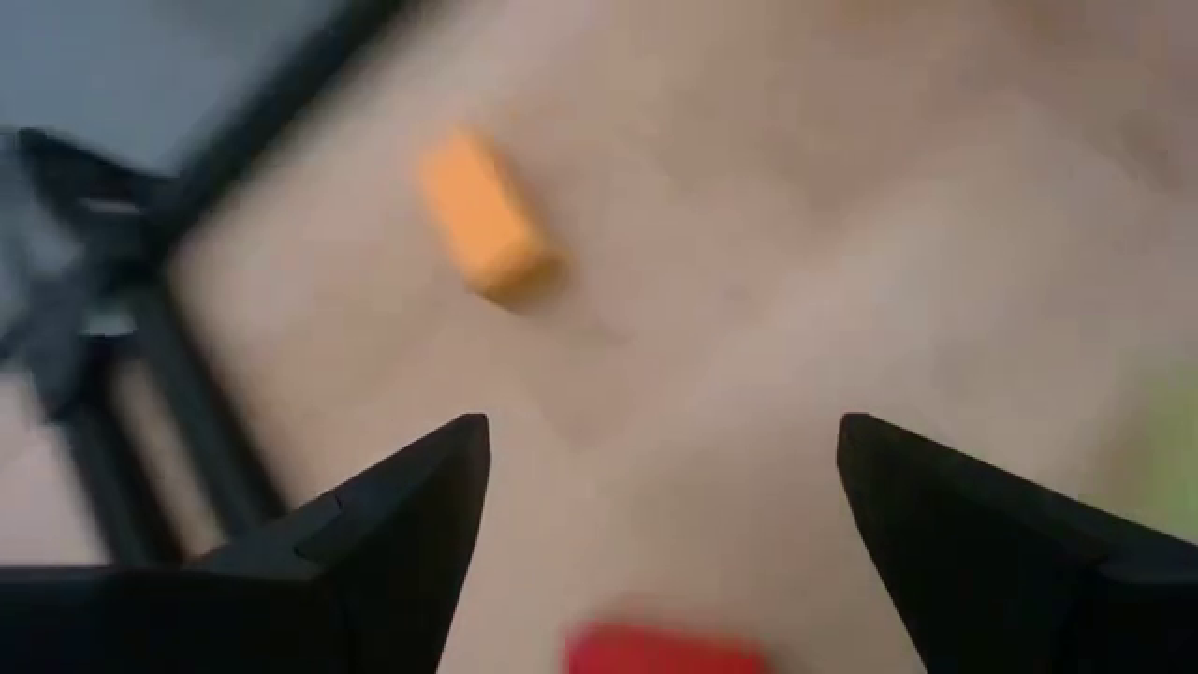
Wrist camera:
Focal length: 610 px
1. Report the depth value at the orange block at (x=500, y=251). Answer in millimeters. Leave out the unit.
212
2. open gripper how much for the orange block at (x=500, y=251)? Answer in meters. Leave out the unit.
0.031
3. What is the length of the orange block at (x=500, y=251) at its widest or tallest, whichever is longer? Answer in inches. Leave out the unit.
2.5
